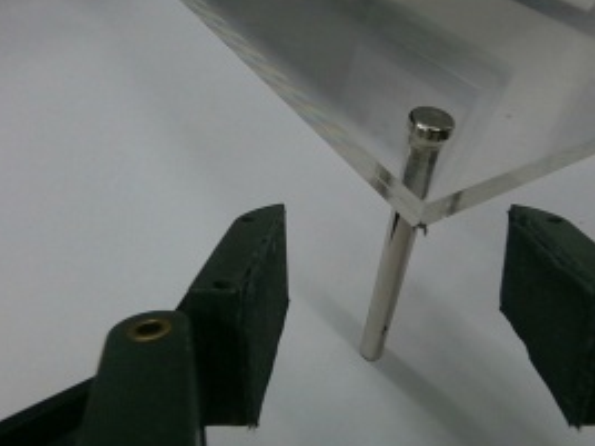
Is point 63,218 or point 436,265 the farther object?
point 63,218

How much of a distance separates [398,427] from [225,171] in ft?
0.336

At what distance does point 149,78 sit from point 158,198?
7.6cm

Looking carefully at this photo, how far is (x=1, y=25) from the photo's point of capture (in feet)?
0.888

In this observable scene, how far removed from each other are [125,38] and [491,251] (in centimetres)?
20.4

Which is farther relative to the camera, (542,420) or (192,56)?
(192,56)

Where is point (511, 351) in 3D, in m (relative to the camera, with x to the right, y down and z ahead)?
(0.054, 0.032, 0.116)

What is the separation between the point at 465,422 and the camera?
0.354ft

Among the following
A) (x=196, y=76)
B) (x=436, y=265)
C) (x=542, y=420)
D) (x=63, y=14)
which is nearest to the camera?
(x=542, y=420)

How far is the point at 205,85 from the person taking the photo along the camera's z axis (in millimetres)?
210

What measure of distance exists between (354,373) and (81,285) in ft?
0.280

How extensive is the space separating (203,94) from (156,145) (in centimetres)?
3.3

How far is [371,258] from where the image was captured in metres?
0.141

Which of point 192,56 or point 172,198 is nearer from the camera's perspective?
point 172,198

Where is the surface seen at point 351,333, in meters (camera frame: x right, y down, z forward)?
(0.015, 0.029, 0.126)

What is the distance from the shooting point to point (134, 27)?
0.251 m

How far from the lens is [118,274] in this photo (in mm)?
152

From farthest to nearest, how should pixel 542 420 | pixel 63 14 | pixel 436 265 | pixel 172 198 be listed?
pixel 63 14 → pixel 172 198 → pixel 436 265 → pixel 542 420

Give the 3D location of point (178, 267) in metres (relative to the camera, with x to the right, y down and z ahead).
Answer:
(-0.035, 0.013, 0.150)

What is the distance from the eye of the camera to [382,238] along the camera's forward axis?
145mm

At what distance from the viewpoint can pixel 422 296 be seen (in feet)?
0.427

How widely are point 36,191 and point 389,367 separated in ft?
0.450

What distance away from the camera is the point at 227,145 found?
182 millimetres
